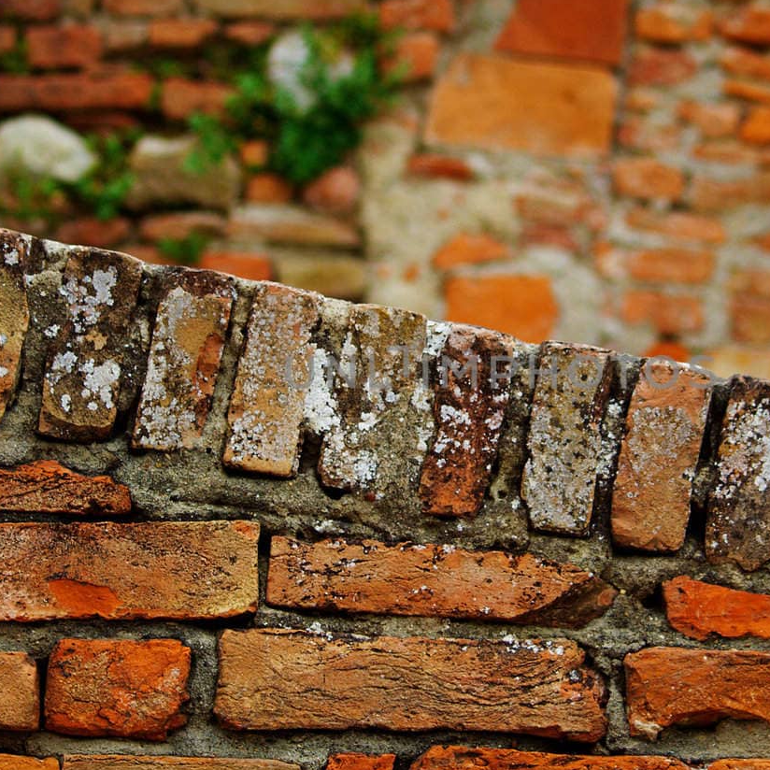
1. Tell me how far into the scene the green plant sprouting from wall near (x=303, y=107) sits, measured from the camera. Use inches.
87.2 inches
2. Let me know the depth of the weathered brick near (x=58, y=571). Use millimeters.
1127 millimeters
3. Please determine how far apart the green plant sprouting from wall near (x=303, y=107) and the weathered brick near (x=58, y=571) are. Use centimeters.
118.4 centimeters
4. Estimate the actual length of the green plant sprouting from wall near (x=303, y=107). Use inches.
11.2 inches
